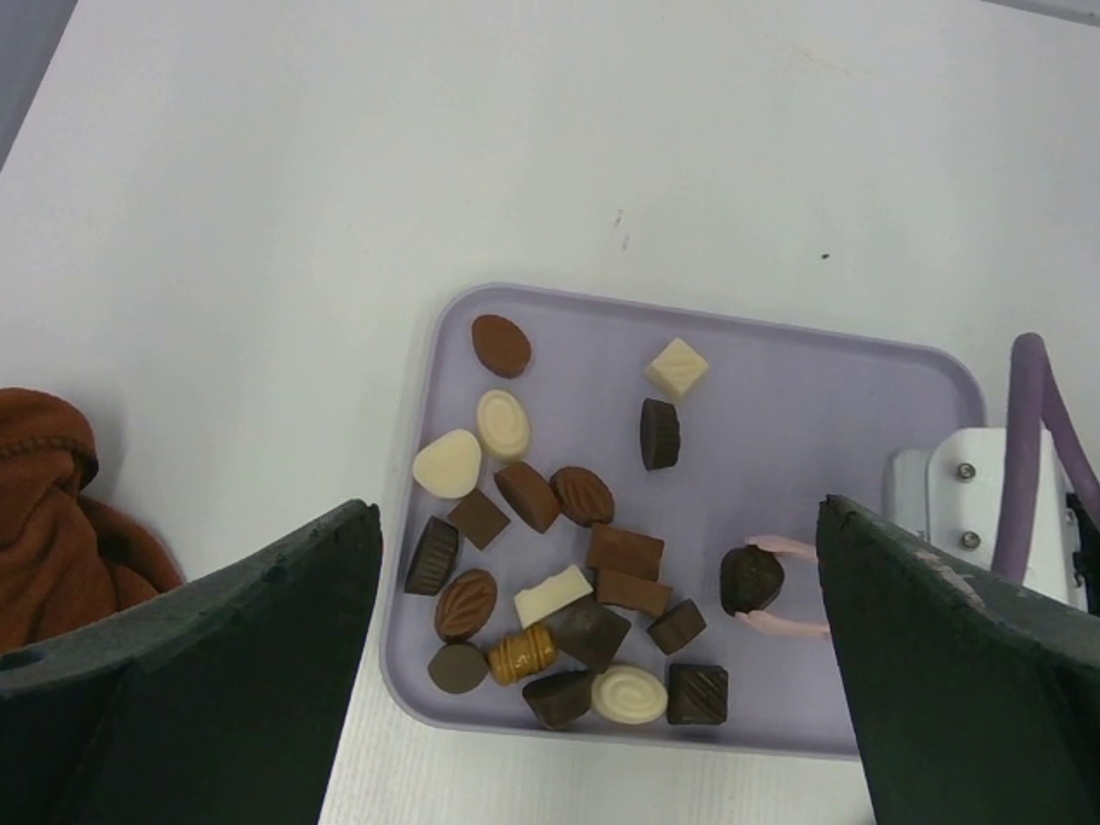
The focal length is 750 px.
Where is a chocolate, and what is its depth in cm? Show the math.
Pixel: (587, 502)
Endpoints: (569, 467), (597, 523)
Span in pixels = √((597 − 569)² + (523 − 467)²) = 63 px
Real span ≈ 3.0 cm
Depth = focal length × real span ÷ span in pixels = 750 × 3.0 ÷ 63 = 35.7 cm
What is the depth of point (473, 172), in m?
0.431
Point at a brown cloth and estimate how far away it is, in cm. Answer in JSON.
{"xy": [6, 561], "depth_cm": 28.4}
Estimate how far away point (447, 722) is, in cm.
33.6
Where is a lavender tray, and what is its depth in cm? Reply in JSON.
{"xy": [812, 402], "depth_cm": 41.5}
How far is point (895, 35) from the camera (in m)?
0.518
